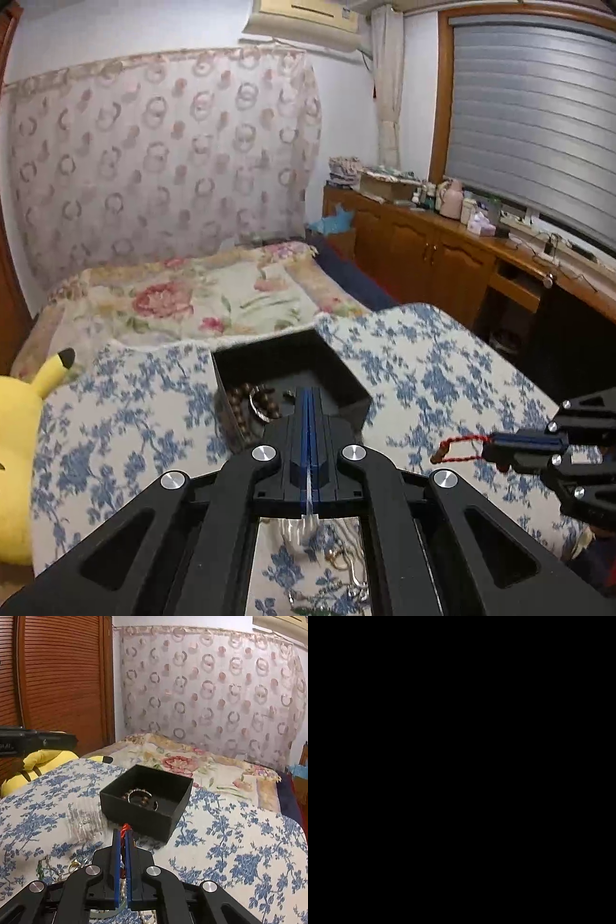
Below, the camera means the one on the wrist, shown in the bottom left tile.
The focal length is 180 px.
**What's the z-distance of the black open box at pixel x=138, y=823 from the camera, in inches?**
10.7in

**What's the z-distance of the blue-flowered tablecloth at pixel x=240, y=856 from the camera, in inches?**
9.6in

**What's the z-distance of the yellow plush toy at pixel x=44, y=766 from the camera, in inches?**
25.9in

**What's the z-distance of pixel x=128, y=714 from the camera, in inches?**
92.3in

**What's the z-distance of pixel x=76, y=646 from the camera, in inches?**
35.9in

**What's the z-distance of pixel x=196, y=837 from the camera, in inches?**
11.1in

